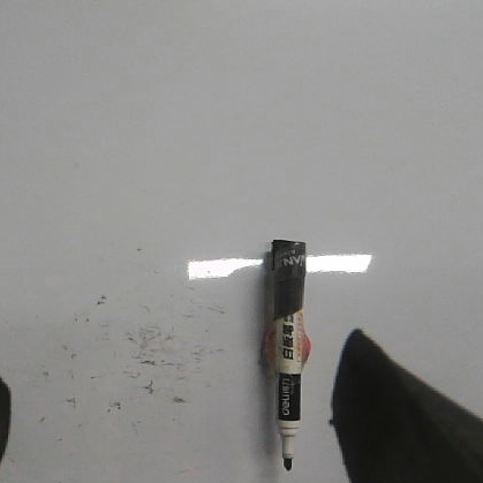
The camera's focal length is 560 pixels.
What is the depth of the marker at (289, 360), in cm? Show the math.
True span ~ 12.3 cm
Opposite edges: (284, 241), (294, 441)
Span in pixels = sqrt((294 - 284)**2 + (441 - 241)**2) = 200 px
Distance from the camera = focal length * true span / span in pixels = 560 * 12.3 / 200 = 34.4 cm
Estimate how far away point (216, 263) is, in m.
0.377
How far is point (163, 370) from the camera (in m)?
0.369
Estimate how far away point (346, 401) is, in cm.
10.9
